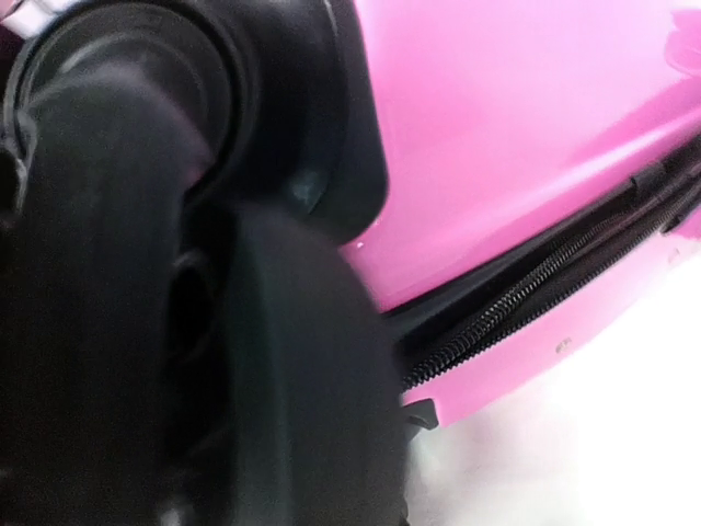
Prompt: I want to know how far pixel (608, 479) is from the camera. No need to be exact.
Response: 138 mm.

